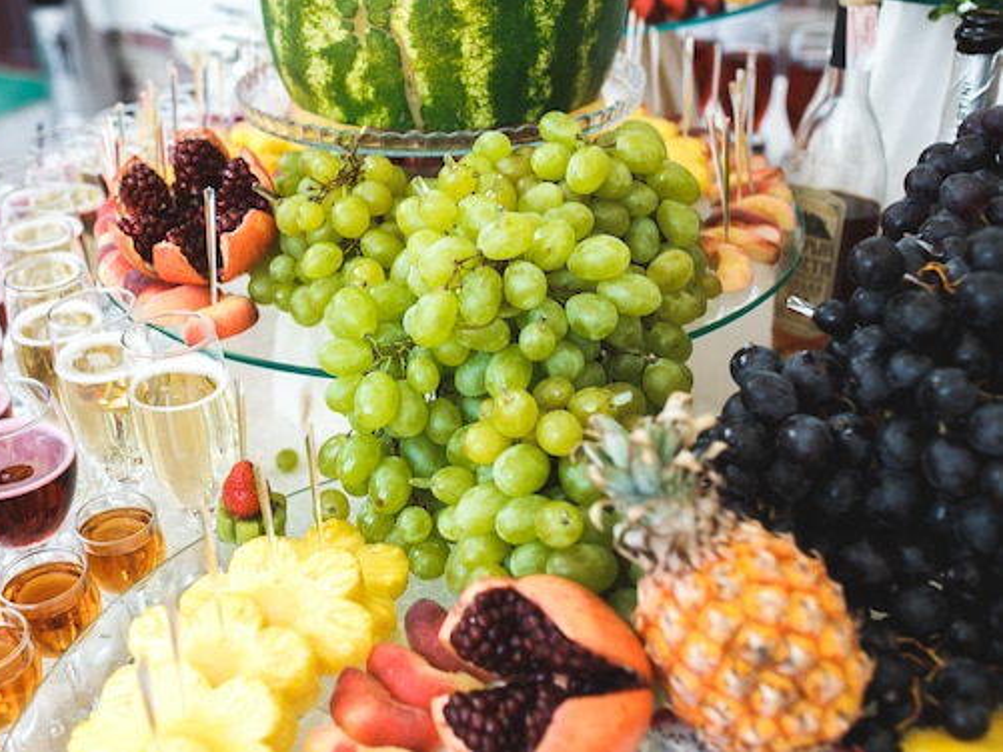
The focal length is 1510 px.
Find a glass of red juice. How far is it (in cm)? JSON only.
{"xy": [5, 461], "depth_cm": 90.2}
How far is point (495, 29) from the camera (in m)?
0.965
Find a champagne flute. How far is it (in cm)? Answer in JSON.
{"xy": [97, 379], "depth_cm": 93.9}
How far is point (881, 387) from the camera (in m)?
0.744
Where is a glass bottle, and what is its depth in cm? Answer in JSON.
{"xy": [833, 167], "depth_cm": 115.3}
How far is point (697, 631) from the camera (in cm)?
70.5
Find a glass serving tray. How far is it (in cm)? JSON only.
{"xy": [397, 143], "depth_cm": 98.1}
